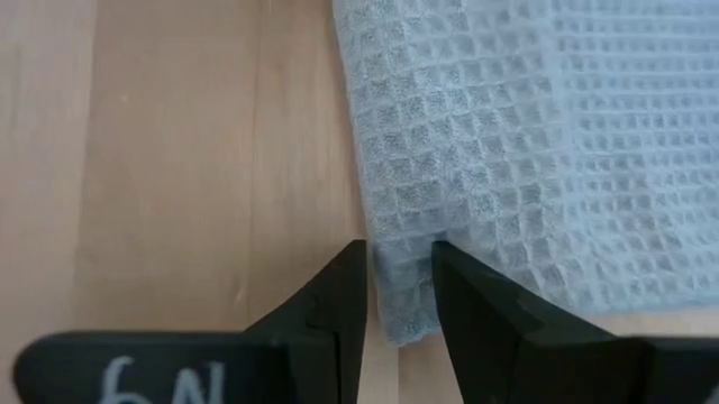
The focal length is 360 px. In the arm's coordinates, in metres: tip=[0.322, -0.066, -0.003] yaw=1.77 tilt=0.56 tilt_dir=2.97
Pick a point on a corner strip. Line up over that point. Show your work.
Corner strip: pixel (401, 285)
Spot straight below the gripper: (390, 264)
Gap right in the picture ≈ 0.004 m
Gap up in the picture ≈ -0.007 m
Picture right, in the arm's axes = (cos(yaw), sin(yaw)) = (cos(1.77), sin(1.77)) = (-0.198, 0.980)
Picture up, in the arm's axes = (-sin(yaw), cos(yaw)) = (-0.980, -0.198)
Move = gap right · picture right + gap up · picture up = 0.004 · (-0.198, 0.980) + (-0.007) · (-0.980, -0.198) = (0.006, 0.005) m
New position = tip + move = (0.322, -0.066) + (0.006, 0.005) = (0.328, -0.061) m
Distance to move = √(0.006² + 0.005²) = 0.008 m
Lined up before moving (within 0.02 m)? 0.008 < 0.02, so yes
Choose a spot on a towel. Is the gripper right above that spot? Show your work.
Towel: pixel (507, 134)
Spot straight below the gripper: (390, 264)
Gap right in the picture ≈ 0.038 m
Gap up in the picture ≈ 0.042 m
Picture right, in the arm's axes = (cos(yaw), sin(yaw)) = (cos(1.77), sin(1.77)) = (-0.198, 0.980)
Picture up, in the arm's axes = (-sin(yaw), cos(yaw)) = (-0.980, -0.198)
Move = gap right · picture right + gap up · picture up = 0.038 · (-0.198, 0.980) + 0.042 · (-0.980, -0.198) = (-0.049, 0.029) m
New position = tip + move = (0.322, -0.066) + (-0.049, 0.029) = (0.273, -0.037) m
Distance to move = √((-0.049)² + 0.029²) = 0.057 m
Lined up (within 0.02 m)? 0.057 ≥ 0.02, so no
